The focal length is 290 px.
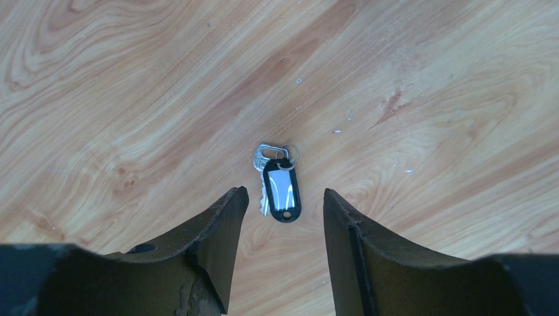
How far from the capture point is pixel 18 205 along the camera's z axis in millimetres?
230

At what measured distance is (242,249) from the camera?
0.717 feet

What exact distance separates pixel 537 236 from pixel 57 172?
1.145ft

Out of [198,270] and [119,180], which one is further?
[119,180]

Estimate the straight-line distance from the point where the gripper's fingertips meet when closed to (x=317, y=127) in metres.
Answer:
0.06

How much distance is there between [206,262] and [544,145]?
20.7 cm

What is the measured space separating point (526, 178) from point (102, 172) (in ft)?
0.96

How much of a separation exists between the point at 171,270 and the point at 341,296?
0.227ft

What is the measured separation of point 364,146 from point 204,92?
0.11 meters

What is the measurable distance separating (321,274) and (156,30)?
0.20 metres

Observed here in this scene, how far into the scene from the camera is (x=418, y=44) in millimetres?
164

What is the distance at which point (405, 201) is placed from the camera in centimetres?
19.3

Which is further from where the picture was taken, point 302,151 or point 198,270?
point 302,151

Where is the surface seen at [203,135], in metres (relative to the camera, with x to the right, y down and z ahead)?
(-0.055, -0.017, 0.195)

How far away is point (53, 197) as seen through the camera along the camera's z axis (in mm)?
223

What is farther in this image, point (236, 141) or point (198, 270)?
point (236, 141)

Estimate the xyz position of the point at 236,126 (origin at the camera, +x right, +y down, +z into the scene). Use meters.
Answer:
(-0.032, -0.023, 0.190)

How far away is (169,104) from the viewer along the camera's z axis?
19.1cm

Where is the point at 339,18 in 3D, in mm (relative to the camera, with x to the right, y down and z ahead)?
(32, -82, 164)

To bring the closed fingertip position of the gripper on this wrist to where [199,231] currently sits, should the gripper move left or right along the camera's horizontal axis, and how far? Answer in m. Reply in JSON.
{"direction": "left", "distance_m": 0.025}

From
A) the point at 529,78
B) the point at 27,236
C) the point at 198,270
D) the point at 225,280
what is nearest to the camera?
the point at 198,270

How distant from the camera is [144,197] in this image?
215mm

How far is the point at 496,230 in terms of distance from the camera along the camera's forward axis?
192 millimetres

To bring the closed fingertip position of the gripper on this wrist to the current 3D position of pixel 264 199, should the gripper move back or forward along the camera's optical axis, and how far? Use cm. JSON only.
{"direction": "forward", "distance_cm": 5.4}

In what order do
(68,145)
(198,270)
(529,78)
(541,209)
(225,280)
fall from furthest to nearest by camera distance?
(68,145), (541,209), (529,78), (225,280), (198,270)

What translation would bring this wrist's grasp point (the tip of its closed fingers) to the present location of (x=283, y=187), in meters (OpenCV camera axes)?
(0.001, 0.001, 0.046)

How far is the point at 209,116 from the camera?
0.19 m
